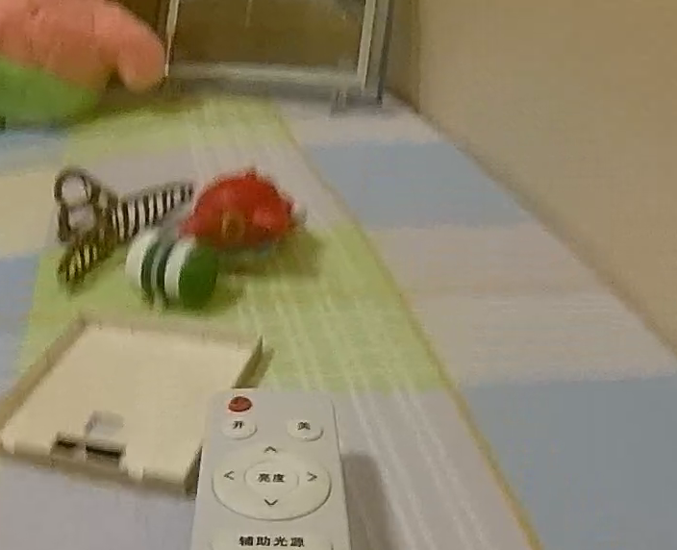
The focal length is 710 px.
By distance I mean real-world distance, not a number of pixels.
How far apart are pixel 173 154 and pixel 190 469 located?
1.069 feet

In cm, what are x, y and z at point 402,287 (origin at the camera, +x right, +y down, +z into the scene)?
(3.1, 0.5, 35.2)

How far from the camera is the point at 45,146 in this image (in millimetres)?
540

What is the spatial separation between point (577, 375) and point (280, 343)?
0.129 meters

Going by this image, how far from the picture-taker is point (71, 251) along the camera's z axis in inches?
13.36

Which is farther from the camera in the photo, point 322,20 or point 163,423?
point 322,20

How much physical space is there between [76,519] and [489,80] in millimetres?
405

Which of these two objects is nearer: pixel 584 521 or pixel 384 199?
pixel 584 521

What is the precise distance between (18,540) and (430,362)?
17.7cm

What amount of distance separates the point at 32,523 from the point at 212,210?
0.177 m

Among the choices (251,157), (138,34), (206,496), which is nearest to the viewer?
(206,496)

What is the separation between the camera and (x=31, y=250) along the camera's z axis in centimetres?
38.0

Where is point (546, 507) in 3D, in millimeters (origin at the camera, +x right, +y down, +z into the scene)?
(72, 76, 228)

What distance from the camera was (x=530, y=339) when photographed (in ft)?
1.047

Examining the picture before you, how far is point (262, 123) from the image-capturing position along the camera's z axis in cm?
57.7

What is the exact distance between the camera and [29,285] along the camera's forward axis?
0.347 metres

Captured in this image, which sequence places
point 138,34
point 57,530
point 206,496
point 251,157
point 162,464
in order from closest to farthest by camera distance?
point 206,496, point 57,530, point 162,464, point 251,157, point 138,34

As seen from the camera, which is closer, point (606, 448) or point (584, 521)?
point (584, 521)

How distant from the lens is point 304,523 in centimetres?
15.1

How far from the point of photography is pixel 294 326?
317 mm

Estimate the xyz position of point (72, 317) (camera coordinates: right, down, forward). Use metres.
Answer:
(-0.123, 0.017, 0.318)

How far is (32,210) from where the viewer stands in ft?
1.409

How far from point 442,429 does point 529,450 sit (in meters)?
0.033
